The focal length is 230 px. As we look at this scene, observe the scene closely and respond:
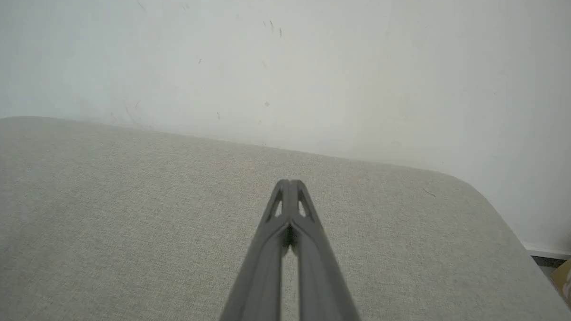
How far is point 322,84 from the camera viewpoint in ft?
1.633

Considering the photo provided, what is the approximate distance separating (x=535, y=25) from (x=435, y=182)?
31.9cm

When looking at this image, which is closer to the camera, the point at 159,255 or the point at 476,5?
the point at 159,255

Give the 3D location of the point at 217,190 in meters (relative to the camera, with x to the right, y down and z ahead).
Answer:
(-0.094, 0.042, 0.328)

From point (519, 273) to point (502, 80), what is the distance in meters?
0.359

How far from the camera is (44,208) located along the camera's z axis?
27.8 centimetres

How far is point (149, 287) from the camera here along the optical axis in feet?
0.710

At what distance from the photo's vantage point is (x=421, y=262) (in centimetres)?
26.4

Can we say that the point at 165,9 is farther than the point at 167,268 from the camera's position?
Yes

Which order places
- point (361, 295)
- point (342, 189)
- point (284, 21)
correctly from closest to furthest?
point (361, 295) < point (342, 189) < point (284, 21)

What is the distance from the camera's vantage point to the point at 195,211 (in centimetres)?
29.2

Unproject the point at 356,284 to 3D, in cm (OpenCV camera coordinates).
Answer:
(7.1, 12.5, 23.4)

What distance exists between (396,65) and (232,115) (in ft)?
1.241

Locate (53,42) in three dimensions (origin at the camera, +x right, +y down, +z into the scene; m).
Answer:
(-0.575, -0.291, 0.559)

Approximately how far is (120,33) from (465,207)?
76.5 cm

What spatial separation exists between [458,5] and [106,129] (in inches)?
27.65

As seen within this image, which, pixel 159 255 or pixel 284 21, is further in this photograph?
pixel 284 21

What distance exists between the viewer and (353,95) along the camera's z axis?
49.9 cm

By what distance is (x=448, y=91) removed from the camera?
0.456 m

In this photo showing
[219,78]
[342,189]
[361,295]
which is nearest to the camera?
[361,295]

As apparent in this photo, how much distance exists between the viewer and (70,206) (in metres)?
0.284

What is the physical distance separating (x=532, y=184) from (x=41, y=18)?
1245mm

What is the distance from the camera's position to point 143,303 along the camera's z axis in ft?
0.673
